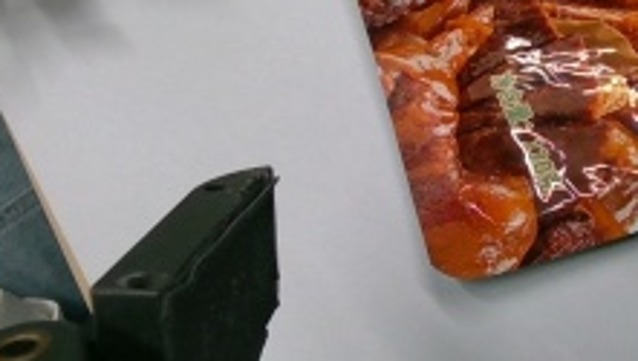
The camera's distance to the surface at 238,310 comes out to 86 mm.
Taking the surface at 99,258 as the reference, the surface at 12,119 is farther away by 64 mm.
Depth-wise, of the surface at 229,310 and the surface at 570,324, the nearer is the surface at 229,310.
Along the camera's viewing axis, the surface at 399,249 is 170 mm out.
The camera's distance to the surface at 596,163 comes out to 153 mm.
